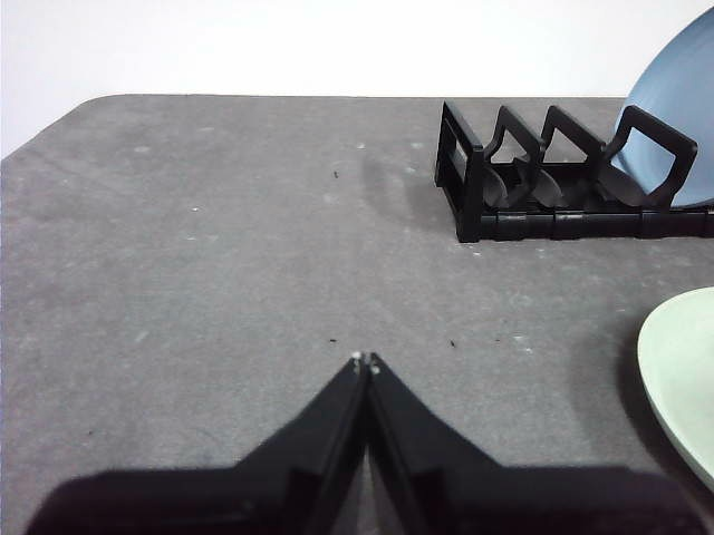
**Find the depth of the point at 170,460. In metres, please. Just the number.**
0.234

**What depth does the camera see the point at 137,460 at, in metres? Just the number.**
0.233

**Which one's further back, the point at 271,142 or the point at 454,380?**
point at 271,142

